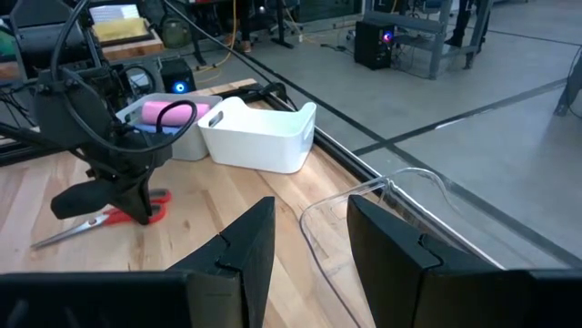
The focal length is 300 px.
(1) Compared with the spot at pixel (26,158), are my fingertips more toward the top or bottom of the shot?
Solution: bottom
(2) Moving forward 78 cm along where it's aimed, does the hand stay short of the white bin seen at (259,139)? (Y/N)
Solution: N
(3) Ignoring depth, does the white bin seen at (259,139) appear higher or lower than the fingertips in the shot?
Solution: higher
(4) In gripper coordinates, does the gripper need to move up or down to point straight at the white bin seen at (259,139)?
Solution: down
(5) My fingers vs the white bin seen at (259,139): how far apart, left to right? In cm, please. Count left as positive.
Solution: +6.1
